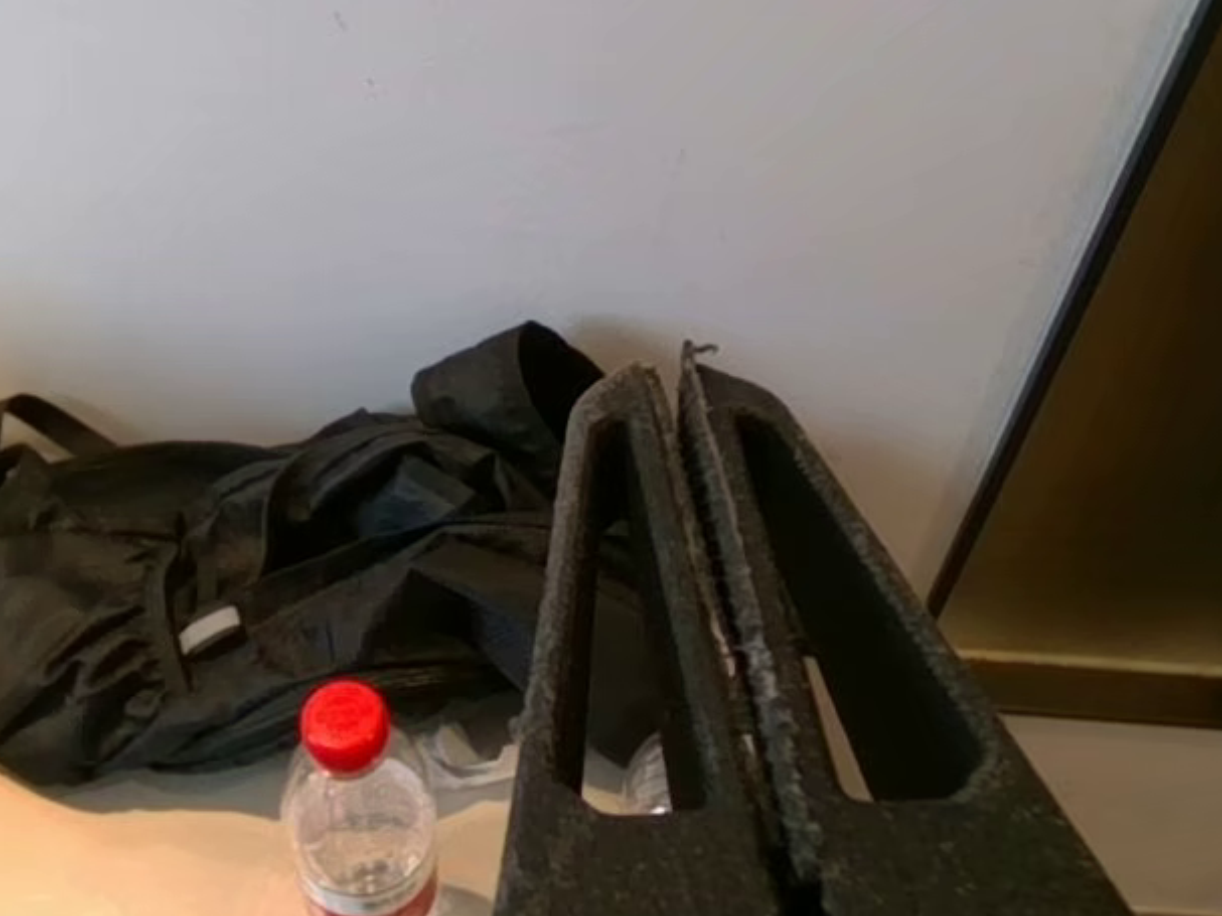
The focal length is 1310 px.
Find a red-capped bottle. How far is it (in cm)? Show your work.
Position in the image: (357, 800)
Edges: (294, 850), (434, 815)
Apparent span = √((434 − 294)² + (850 − 815)²) = 144 px
Real span ≈ 6.0 cm
Depth = focal length × real span ÷ apparent span = 1310 × 6.0 ÷ 144 = 54.6 cm
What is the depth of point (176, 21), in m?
0.630
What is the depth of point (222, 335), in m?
0.791
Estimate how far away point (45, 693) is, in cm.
66.2
